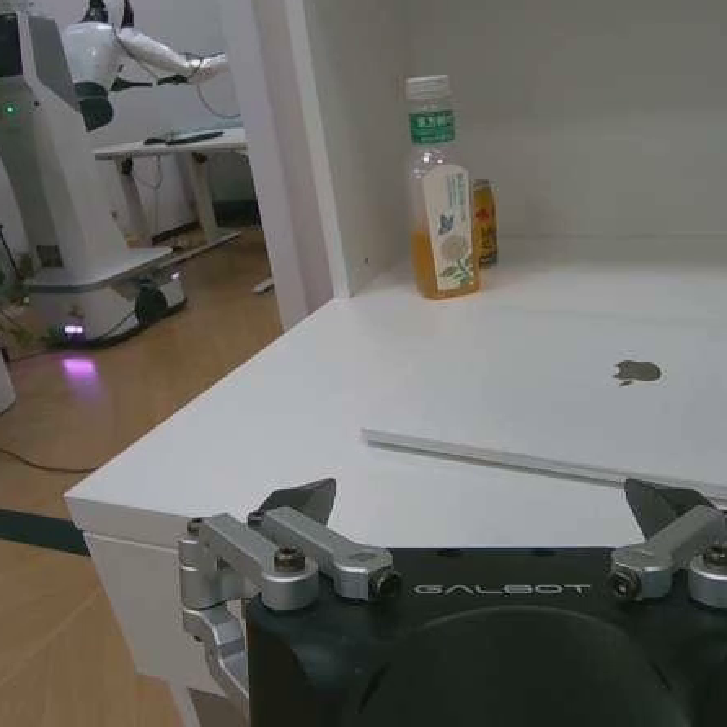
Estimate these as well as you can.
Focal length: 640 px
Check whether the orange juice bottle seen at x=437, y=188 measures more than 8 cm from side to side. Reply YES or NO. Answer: NO
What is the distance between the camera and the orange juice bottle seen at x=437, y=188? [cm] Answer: 59
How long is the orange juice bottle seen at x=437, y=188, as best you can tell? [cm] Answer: 20
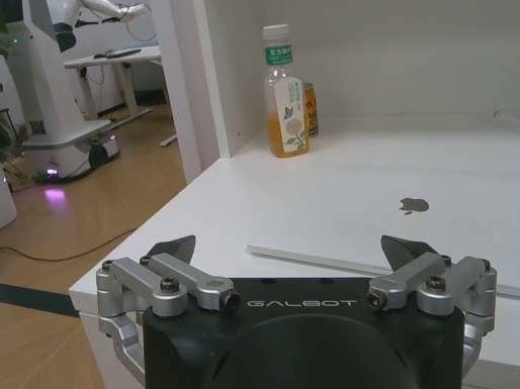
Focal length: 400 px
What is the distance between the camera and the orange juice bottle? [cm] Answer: 60
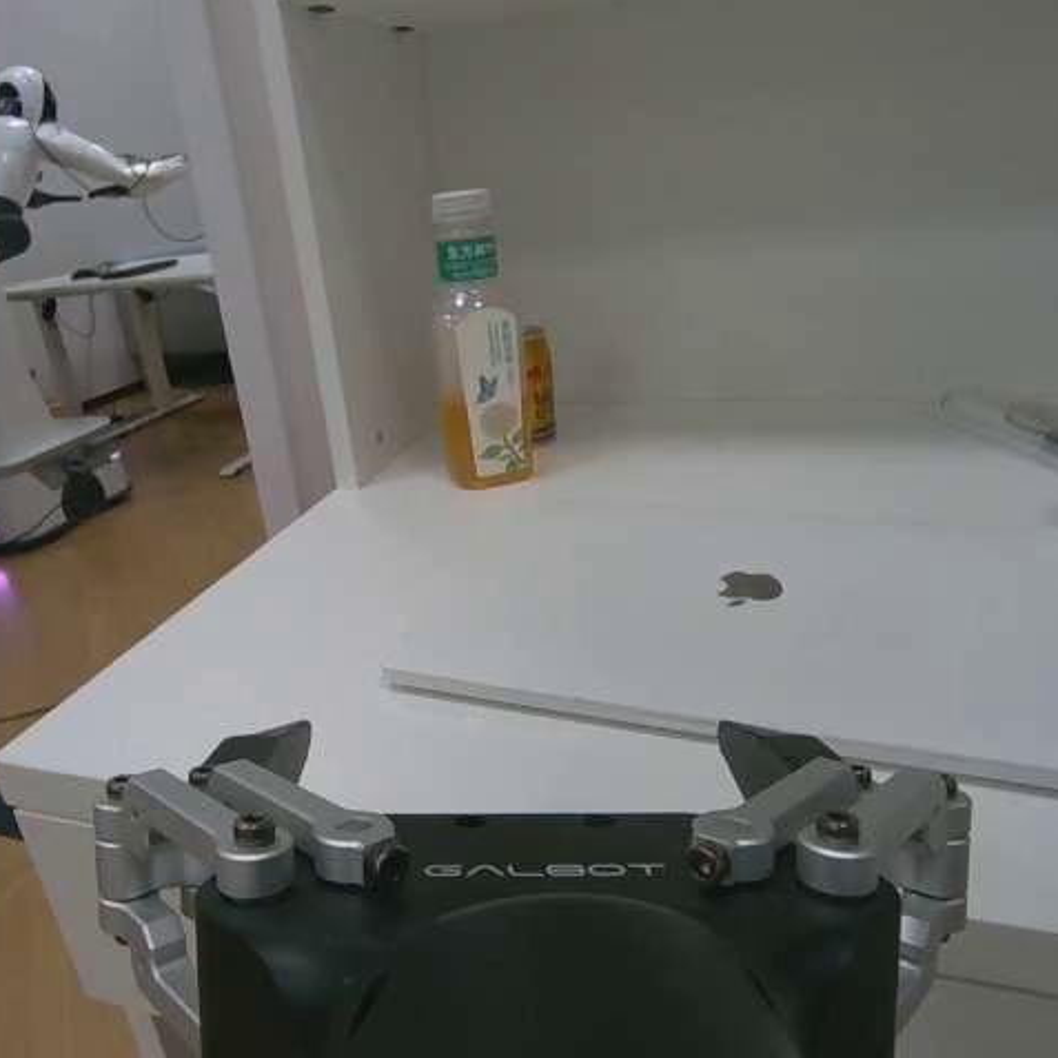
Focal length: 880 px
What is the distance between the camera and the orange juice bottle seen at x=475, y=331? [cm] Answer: 59
